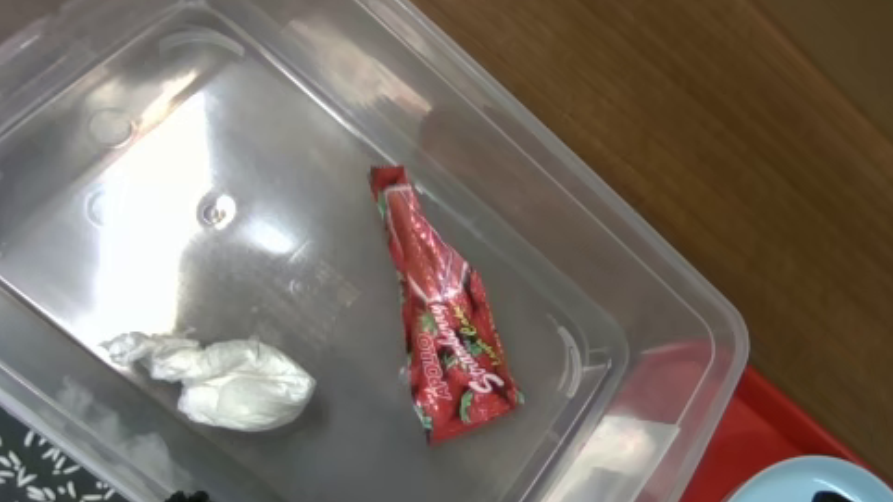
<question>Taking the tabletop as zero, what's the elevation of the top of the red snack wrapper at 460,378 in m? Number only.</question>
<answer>0.028</answer>
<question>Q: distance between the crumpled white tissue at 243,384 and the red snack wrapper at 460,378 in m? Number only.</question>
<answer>0.098</answer>
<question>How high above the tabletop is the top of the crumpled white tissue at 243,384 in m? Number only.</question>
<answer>0.041</answer>
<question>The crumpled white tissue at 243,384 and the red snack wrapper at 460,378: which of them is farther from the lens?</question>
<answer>red snack wrapper</answer>
